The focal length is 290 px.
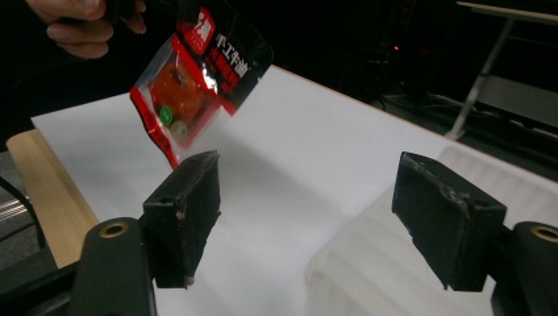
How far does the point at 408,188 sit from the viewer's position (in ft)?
0.302

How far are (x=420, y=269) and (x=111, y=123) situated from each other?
0.507 meters

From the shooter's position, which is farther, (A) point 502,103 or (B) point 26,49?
(A) point 502,103

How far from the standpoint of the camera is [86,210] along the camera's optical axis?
366 mm

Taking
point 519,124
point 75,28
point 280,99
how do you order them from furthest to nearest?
point 519,124
point 280,99
point 75,28

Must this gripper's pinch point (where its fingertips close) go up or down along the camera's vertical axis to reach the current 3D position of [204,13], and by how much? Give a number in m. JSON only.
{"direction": "up", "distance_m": 0.130}

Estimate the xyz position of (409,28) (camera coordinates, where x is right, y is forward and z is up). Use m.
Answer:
(0.897, 1.940, 0.883)

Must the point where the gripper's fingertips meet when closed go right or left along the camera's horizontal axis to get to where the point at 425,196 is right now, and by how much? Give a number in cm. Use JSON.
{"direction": "right", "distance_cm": 3.4}

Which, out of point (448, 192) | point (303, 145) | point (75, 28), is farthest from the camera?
point (303, 145)

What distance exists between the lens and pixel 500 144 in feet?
5.517

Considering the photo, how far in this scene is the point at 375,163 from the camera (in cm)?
43.5

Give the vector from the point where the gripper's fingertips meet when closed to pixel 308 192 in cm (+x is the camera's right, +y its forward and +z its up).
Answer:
(3.1, 26.8, -4.0)

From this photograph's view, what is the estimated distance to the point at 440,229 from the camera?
0.076 meters

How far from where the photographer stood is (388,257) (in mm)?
238

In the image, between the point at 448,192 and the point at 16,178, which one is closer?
the point at 448,192

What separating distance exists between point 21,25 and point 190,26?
145 millimetres

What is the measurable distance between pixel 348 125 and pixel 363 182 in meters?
0.152

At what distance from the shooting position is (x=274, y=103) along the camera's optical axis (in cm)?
58.2

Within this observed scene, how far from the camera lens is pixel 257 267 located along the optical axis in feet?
0.955

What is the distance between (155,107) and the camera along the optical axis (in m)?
0.310

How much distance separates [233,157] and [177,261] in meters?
0.370

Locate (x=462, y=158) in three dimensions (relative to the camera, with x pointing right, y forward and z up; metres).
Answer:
(0.203, 0.314, -0.001)

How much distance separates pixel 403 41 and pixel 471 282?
7.456ft

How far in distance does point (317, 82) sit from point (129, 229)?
1849mm

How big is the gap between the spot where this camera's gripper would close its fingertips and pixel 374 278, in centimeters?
16.0

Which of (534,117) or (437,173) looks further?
(534,117)

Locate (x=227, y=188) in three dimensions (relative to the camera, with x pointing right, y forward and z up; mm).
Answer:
(-68, 381, -41)
